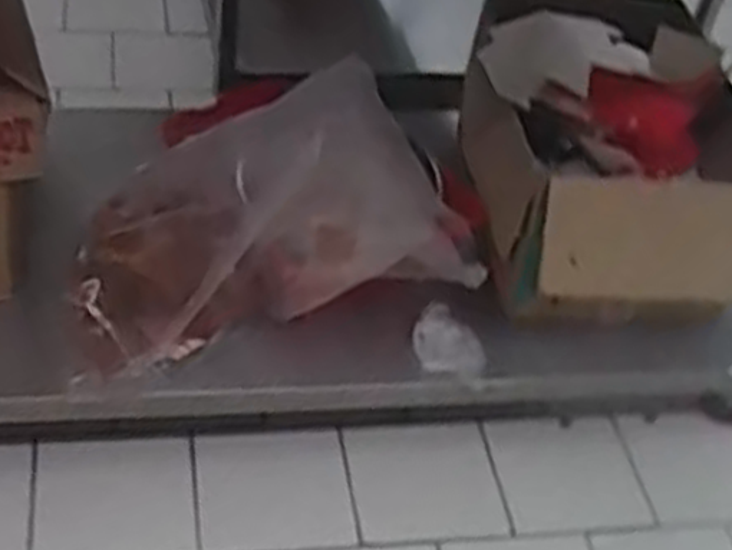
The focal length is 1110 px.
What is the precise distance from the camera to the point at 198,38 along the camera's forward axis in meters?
2.037

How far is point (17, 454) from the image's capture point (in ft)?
4.412

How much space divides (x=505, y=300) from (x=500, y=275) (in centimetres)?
4.1

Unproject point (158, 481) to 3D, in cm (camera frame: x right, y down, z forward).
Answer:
(-25.4, 25.3, 136.0)

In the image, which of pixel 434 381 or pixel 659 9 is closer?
pixel 434 381

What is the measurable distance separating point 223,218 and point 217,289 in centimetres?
10.5

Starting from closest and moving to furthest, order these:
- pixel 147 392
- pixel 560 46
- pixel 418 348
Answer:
pixel 147 392, pixel 418 348, pixel 560 46

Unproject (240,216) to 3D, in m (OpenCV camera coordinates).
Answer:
(-0.149, -0.070, 1.314)

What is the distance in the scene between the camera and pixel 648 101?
1.393 metres

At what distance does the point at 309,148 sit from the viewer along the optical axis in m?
1.184

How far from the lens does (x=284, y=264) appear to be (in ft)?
4.231

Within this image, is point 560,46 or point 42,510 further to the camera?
point 560,46

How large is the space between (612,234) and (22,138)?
27.27 inches

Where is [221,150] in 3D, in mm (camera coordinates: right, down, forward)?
(-163, -141, 1257)

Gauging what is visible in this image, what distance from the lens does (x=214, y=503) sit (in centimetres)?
135.3

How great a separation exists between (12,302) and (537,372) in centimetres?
66.0

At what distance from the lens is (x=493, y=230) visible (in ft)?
4.475

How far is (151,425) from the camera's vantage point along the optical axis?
1.379 m

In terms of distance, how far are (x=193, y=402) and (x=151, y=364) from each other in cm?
6.6

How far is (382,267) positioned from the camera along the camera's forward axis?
50.97 inches

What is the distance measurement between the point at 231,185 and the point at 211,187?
0.076ft

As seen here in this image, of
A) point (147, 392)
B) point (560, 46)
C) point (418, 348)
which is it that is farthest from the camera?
point (560, 46)
